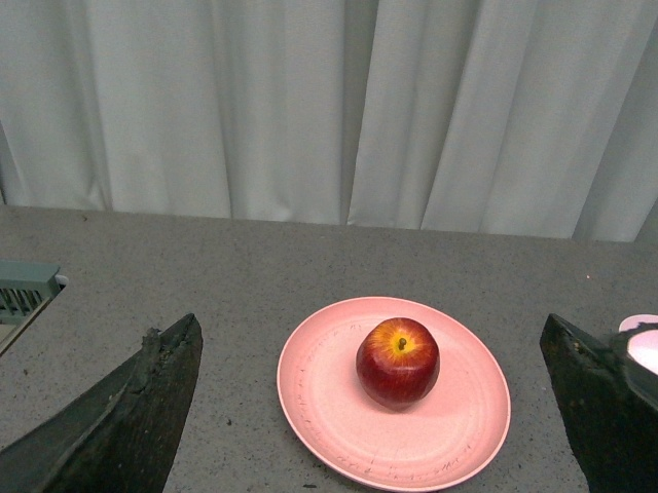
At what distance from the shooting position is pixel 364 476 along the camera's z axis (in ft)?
1.11

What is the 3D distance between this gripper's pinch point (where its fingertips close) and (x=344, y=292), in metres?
0.46

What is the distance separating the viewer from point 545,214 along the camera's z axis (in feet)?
2.26

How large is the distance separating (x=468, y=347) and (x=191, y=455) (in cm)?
30.1

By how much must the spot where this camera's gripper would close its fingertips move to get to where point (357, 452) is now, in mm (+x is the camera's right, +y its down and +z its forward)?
(16, 160, 263)

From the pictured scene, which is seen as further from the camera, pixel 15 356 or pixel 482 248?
pixel 482 248

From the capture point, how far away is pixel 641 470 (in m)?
0.07

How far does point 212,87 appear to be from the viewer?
0.59 m

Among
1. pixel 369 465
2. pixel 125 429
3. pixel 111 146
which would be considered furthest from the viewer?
pixel 111 146

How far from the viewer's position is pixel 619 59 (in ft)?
1.82

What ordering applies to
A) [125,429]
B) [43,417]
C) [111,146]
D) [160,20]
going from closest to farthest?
[125,429], [43,417], [160,20], [111,146]

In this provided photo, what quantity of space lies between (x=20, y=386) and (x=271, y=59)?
19.45 inches

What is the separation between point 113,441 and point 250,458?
332 millimetres

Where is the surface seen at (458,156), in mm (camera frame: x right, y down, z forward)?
(198, -147, 623)

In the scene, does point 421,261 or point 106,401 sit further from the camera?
point 421,261

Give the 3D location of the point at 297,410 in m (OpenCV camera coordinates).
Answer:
(-0.029, 0.149, 0.387)

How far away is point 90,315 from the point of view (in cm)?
50.0

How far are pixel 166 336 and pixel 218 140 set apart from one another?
59.7 centimetres

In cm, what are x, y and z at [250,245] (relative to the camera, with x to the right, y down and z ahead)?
(-12.1, -1.1, 64.1)

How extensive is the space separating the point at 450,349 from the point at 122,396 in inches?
17.21

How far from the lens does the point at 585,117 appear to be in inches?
23.40

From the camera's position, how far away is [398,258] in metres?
0.64

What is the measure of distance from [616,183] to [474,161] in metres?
0.26

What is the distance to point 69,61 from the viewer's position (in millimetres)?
595

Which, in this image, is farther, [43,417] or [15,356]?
[15,356]

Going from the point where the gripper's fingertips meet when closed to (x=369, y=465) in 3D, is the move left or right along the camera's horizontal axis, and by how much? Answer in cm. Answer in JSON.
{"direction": "right", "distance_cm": 2.6}

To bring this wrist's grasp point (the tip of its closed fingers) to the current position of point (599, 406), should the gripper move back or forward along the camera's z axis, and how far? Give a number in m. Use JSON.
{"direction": "back", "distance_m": 0.023}
